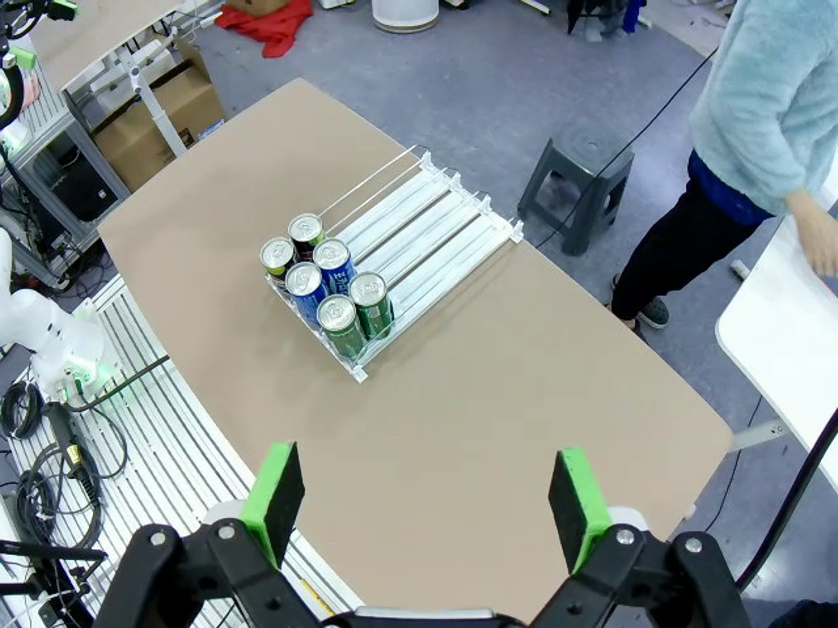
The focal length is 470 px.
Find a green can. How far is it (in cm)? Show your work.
Position in the image: (368, 288)
Endpoints: (358, 309), (389, 300)
Apparent span = √((389 − 358)² + (309 − 300)²) = 32 px
Real span ≈ 4.5 cm
Distance from the camera = focal length × real span / apparent span = 470 × 4.5 / 32 = 66.1 cm
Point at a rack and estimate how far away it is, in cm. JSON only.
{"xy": [428, 232], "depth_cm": 80.8}
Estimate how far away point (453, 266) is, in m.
0.780
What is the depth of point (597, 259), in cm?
181.5
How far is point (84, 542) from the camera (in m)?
0.711
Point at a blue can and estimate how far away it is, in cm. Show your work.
Position in the image: (304, 280)
Endpoints: (294, 301), (325, 286)
Apparent span = √((325 − 294)² + (301 − 286)²) = 34 px
Real span ≈ 4.7 cm
Distance from the camera = focal length × real span / apparent span = 470 × 4.7 / 34 = 65.0 cm
